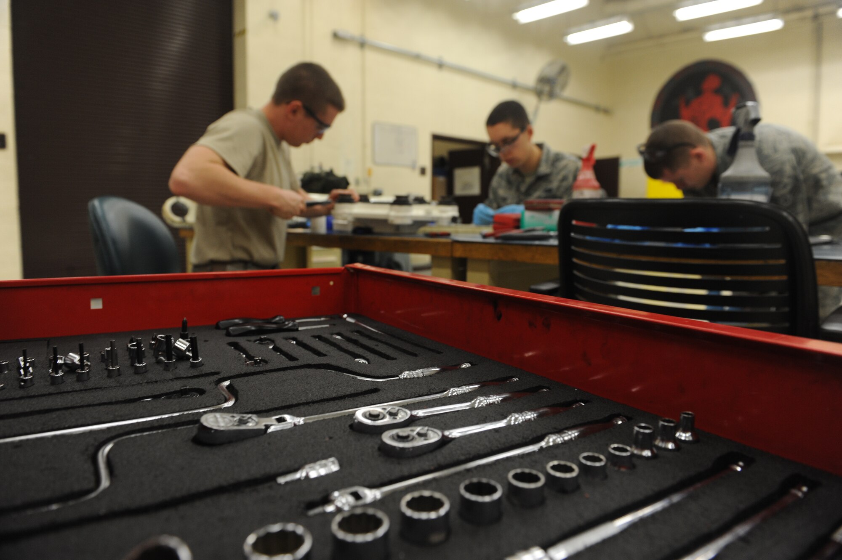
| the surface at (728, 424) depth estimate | 67 centimetres |
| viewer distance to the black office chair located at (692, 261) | 111 centimetres |
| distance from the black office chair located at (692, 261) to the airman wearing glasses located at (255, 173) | 121 centimetres |
